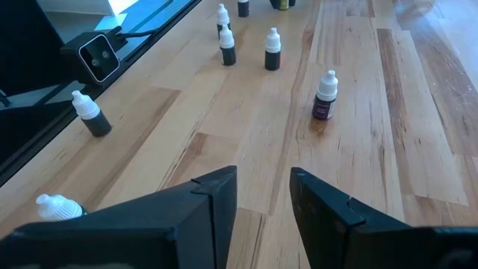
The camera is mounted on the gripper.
> Align with the white cap near column 58, row 208: left or right? Reply in plain English.
Hmm, left.
> need to line the fingers up with the bottle near column 88, row 111, which way, left or right? Reply in plain English.
Left for the bottle near column 88, row 111.
> image from the wrist: is it up or down to get on the white cap near column 58, row 208
Reply in plain English.
Down, as the camera sees it.
